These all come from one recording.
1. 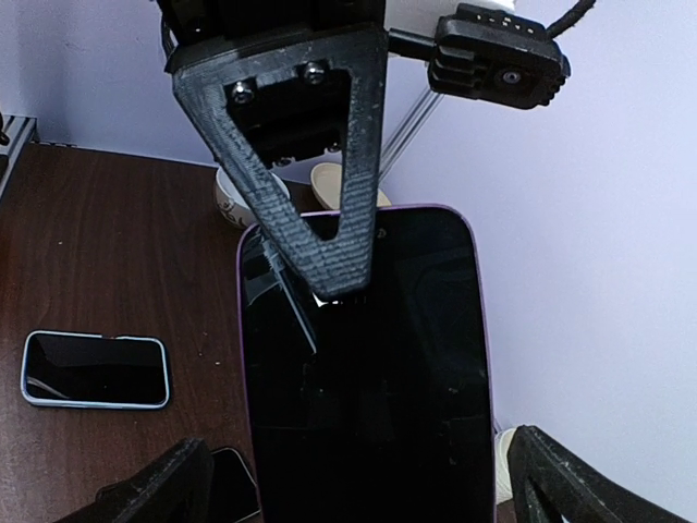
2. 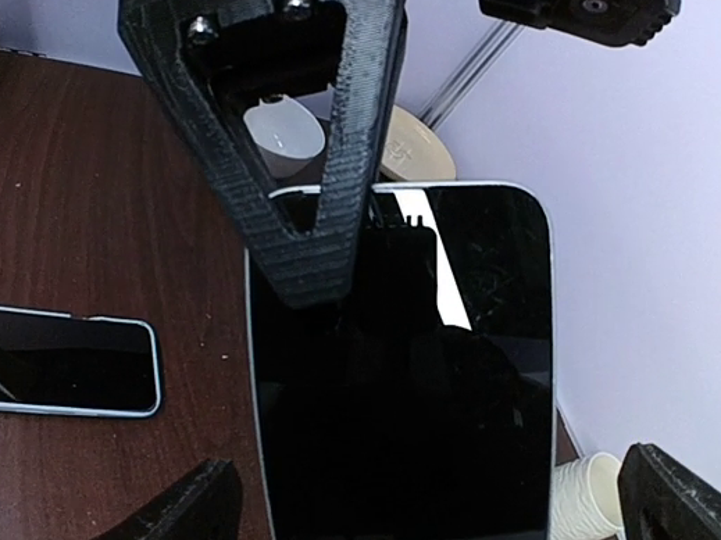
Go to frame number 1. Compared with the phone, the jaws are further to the right in the image.
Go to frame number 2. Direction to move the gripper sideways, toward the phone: left.
